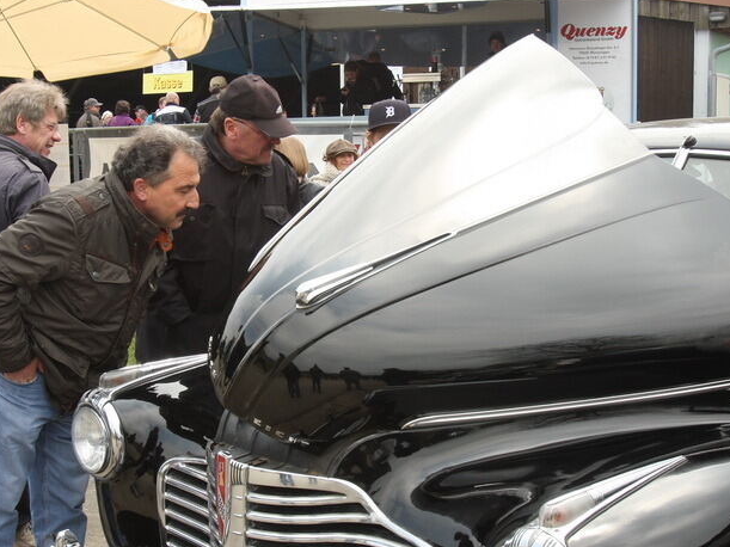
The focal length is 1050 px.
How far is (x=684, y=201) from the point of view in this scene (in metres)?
2.71

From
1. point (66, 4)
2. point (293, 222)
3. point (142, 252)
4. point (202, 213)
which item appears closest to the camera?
point (293, 222)

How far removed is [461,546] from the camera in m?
2.29

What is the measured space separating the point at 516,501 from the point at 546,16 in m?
13.1

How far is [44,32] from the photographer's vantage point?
8.85 meters

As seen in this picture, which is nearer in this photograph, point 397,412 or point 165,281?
point 397,412

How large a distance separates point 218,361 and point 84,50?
6.91 meters

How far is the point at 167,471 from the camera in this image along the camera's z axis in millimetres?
2975

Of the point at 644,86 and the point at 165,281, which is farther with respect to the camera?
the point at 644,86

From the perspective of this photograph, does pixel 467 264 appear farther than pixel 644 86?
No

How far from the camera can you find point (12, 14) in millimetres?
8564

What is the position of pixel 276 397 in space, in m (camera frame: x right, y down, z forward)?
(-0.21, 0.30, 2.52)

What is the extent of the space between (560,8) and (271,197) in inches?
417

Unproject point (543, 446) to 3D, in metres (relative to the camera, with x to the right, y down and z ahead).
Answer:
(0.42, 0.40, 2.46)

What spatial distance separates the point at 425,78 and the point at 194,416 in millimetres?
12941

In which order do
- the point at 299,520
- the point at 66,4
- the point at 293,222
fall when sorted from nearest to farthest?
1. the point at 299,520
2. the point at 293,222
3. the point at 66,4

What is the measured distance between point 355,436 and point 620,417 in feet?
2.12

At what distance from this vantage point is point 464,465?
7.96ft

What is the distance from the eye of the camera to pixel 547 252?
2.59 m

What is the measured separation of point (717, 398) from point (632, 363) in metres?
0.29

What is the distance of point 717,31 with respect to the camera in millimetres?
21392

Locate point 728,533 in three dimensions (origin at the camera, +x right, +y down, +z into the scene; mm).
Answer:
(781, 559, 2260)

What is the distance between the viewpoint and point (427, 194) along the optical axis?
276 cm
